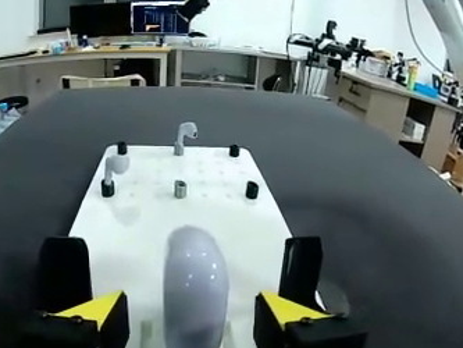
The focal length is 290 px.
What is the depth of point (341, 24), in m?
2.27
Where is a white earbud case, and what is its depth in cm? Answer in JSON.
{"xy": [196, 280], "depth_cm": 9.5}
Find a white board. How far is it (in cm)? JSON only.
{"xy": [149, 227], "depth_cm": 20.6}
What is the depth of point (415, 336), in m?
0.12
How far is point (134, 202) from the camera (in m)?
0.23
